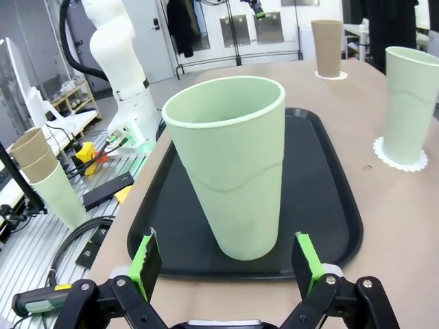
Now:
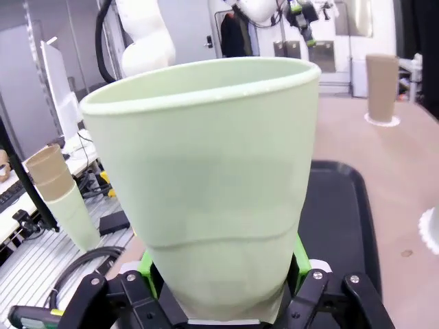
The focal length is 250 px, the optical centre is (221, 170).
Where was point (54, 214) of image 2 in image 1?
[41, 197]
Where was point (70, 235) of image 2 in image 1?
[58, 214]
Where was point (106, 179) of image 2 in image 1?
[82, 158]
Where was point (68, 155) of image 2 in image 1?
hidden
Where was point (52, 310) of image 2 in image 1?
[55, 286]
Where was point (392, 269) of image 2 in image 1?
[355, 179]
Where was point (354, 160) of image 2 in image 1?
[309, 106]
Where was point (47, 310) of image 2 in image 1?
[50, 288]
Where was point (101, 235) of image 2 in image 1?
[87, 210]
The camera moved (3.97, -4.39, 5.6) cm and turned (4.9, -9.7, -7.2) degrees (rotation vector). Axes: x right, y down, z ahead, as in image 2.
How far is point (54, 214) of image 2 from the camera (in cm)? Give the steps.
Same point in image 1: (41, 197)
Lens distortion: too large to triangulate
Estimated depth ≈ 45.0 cm
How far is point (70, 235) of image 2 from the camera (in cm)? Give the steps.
Same point in image 1: (58, 214)
Lens distortion: too large to triangulate
Estimated depth ≈ 48.7 cm
